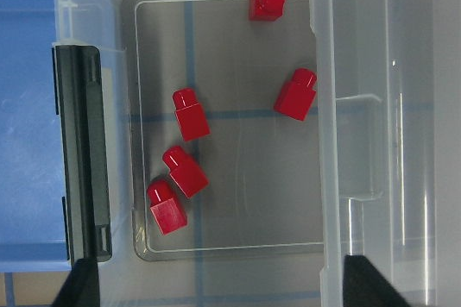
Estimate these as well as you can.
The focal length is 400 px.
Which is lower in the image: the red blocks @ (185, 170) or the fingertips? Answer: the fingertips
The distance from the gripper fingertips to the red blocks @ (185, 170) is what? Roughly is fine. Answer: ~30 cm
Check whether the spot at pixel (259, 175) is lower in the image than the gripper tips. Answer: no
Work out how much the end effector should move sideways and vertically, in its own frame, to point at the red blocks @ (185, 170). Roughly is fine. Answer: left by 2 cm, then down by 3 cm
